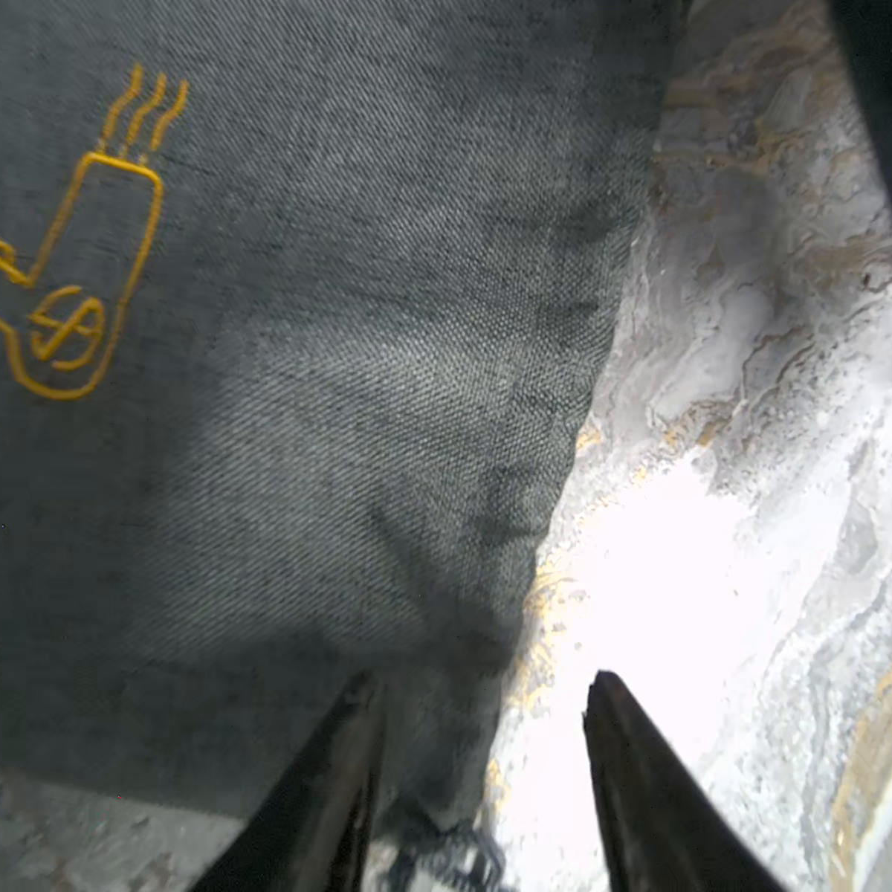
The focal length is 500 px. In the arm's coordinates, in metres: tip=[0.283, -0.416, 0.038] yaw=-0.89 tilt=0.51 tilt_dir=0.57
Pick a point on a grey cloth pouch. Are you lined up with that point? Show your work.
Grey cloth pouch: pixel (201, 311)
Where the gripper would land: (486, 656)
Error right in the image ≈ -0.062 m
Error up in the image ≈ 0.075 m
Image right, in the arm's axes = (cos(yaw), sin(yaw)) = (cos(-0.89), sin(-0.89)) = (0.629, -0.777)
Image up, in the arm's axes = (-sin(yaw), cos(yaw)) = (0.777, 0.629)
Move = error right × image right + error up × image up = -0.062 × (0.629, -0.777) + 0.075 × (0.777, 0.629) = (0.019, 0.095) m
Target = tip + move = (0.283, -0.416) + (0.019, 0.095) = (0.302, -0.321) m
Length of the move = √(0.019² + 0.095²) = 0.097 m
Lined up (within 0.02 m)? 0.097 ≥ 0.02, so no
